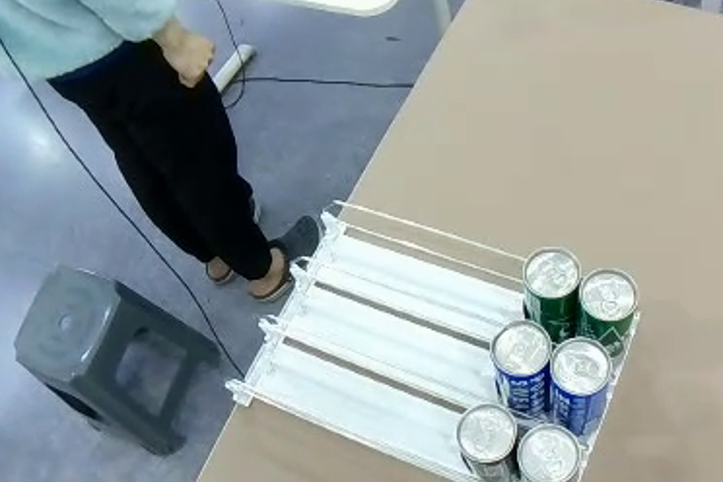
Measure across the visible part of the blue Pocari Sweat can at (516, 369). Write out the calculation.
Physical size ≈ 4.4 cm
Endpoints: (496, 369), (549, 369)
Size in pixels = 549 - 496 = 53 px
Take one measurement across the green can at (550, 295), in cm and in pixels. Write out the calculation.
Physical size ≈ 4.6 cm
Endpoints: (525, 295), (578, 295)
Size in pixels = 578 - 525 = 53 px
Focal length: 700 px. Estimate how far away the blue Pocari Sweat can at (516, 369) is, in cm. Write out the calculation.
Distance = focal length * physical size / size in pixels = 700 * 4.4 / 53 = 58.1 cm
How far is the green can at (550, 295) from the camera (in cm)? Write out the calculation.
Distance = focal length * physical size / size in pixels = 700 * 4.6 / 53 = 60.8 cm
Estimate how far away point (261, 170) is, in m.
2.106
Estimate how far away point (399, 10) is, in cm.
231.7
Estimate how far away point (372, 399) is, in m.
0.731
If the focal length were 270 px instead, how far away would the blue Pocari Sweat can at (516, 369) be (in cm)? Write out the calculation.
Distance = focal length * physical size / size in pixels = 270 * 4.4 / 53 = 22.4 cm
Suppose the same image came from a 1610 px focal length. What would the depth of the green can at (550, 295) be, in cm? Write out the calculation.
Distance = focal length * physical size / size in pixels = 1610 * 4.6 / 53 = 139.7 cm
